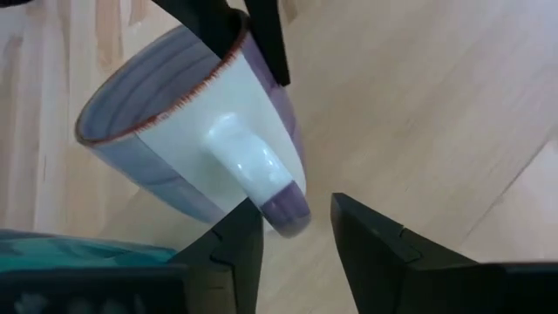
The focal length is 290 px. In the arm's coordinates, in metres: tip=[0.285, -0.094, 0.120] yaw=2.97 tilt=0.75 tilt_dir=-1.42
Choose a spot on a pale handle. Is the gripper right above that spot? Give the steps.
Pale handle: at (248, 168)
Spot straight below the gripper: (304, 204)
Offset right in the image ≈ -0.013 m
Offset up in the image ≈ 0.008 m
Image right, in the arm's axes = (cos(yaw), sin(yaw)) = (cos(2.97), sin(2.97)) = (-0.985, 0.171)
Image up, in the arm's axes = (-sin(yaw), cos(yaw)) = (-0.171, -0.985)
Move = offset right × image right + offset up × image up = -0.013 × (-0.985, 0.171) + 0.008 × (-0.171, -0.985) = (0.011, -0.010) m
Goal = tip + move = (0.285, -0.094) + (0.011, -0.010) = (0.296, -0.104) m
Distance to move = √(0.011² + (-0.010)²) = 0.015 m
Lined up (within 0.02 m)? 0.015 < 0.02, so yes
